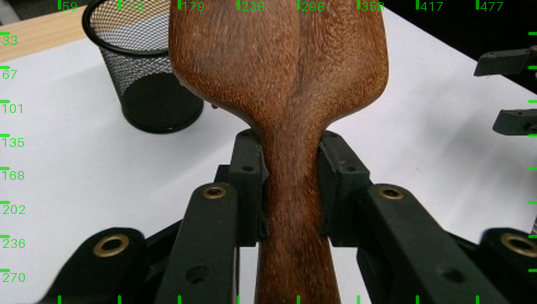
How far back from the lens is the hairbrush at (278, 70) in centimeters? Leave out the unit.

9.8

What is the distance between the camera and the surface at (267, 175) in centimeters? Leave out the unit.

9.2

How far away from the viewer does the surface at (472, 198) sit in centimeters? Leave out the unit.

29.2

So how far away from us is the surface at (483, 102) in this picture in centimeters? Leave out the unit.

38.5

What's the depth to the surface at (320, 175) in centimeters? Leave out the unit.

9.1

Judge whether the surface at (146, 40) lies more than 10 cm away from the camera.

yep

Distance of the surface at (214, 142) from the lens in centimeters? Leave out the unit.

27.5

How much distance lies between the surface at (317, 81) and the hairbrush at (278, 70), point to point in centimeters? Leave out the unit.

1.4

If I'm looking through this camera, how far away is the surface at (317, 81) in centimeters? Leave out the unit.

9.9

